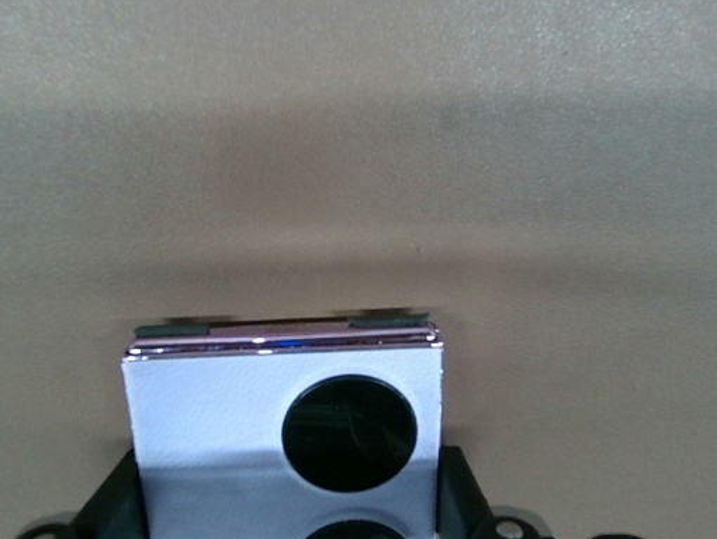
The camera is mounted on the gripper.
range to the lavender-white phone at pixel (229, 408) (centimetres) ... 12.4
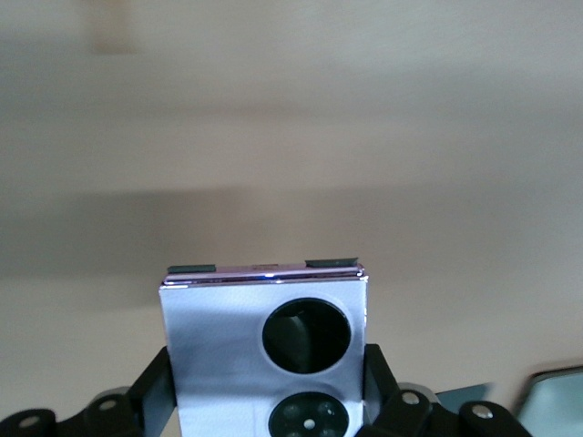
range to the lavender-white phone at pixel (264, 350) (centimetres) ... 12.8
